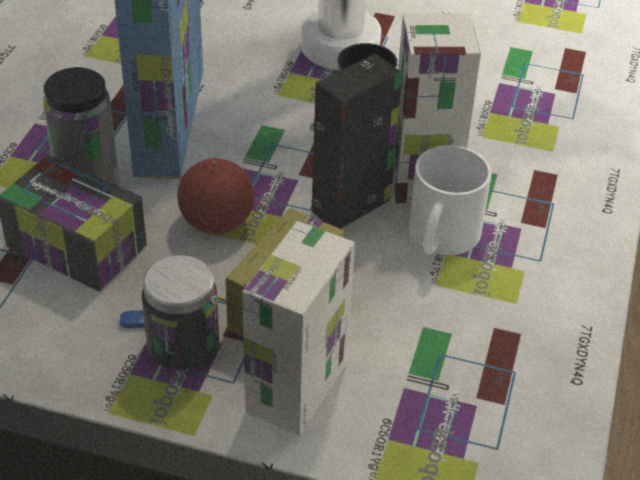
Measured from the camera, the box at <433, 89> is 1.23 m away.
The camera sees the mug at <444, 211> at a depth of 1.24 m.
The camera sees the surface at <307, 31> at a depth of 1.52 m.
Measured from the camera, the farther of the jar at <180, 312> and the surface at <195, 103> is the surface at <195, 103>.
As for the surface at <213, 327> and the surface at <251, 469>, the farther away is the surface at <213, 327>.
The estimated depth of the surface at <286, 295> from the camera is 1.01 m.
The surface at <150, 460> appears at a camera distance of 0.67 m.
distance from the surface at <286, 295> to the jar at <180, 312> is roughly 0.14 m
